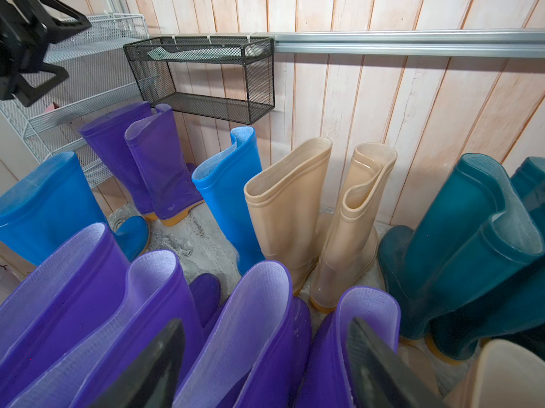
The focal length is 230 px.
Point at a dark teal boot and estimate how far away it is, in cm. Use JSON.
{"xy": [485, 316], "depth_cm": 27.5}
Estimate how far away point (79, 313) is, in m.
0.205
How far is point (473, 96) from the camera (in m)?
0.400
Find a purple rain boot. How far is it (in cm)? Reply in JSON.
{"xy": [152, 135], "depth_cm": 48.7}
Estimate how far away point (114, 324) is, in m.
0.177
